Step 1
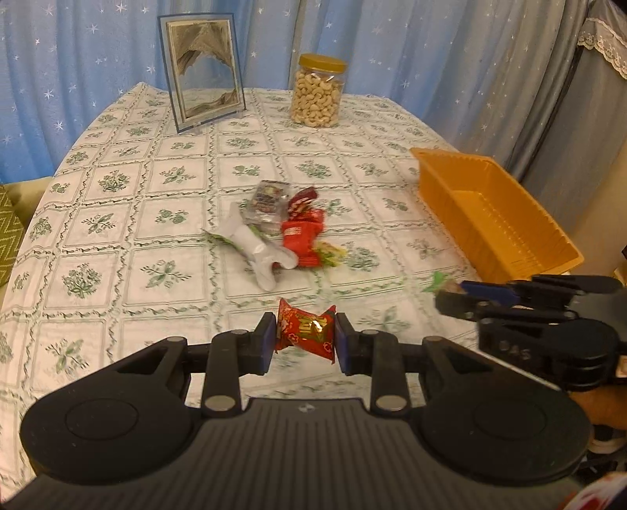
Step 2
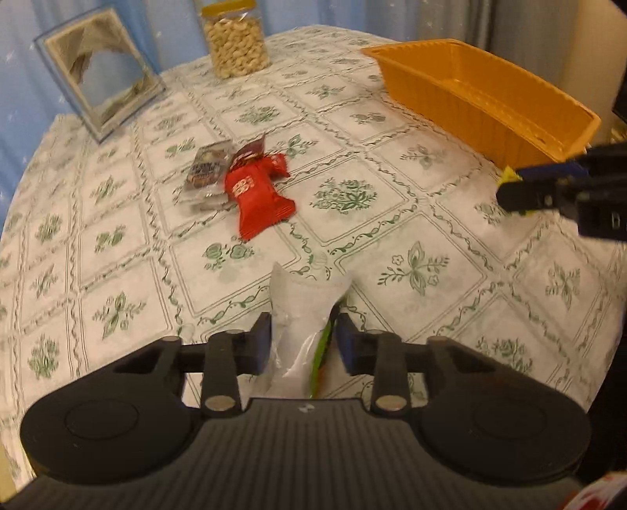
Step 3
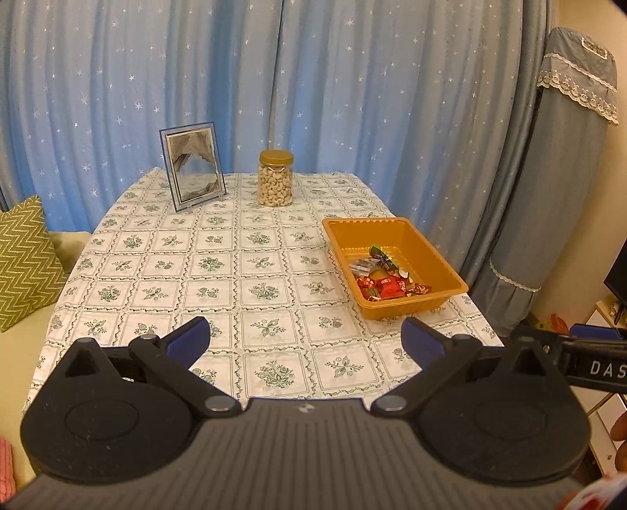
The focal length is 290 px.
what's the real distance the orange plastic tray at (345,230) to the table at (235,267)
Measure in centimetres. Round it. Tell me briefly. ~25 cm
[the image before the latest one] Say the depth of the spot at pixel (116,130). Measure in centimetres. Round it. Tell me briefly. Roughly 37 cm from the viewpoint.
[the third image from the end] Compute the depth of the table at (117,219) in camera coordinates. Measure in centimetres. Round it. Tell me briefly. I'd estimate 31 cm.
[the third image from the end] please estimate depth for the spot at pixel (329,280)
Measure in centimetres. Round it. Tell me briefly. Approximately 30 cm.
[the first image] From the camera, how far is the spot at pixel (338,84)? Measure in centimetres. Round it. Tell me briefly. 51 cm.
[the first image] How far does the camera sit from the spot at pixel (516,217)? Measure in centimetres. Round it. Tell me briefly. That's 41 cm.
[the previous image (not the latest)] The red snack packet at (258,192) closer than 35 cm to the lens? yes
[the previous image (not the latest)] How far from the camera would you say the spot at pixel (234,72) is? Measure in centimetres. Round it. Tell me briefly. 42 cm, roughly.
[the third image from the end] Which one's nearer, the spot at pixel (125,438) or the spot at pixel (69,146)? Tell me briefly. The spot at pixel (125,438) is in front.
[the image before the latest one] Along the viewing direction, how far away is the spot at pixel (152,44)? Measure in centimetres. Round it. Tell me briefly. About 51 cm.
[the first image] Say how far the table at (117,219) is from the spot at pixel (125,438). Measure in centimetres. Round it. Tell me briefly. I get 34 cm.
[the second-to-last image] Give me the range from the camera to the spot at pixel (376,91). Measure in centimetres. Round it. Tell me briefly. About 34 cm from the camera.
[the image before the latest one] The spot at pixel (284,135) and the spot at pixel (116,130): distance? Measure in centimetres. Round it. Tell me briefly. I'd say 29 cm.
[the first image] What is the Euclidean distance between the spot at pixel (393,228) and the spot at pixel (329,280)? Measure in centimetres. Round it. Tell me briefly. It comes to 13 cm.
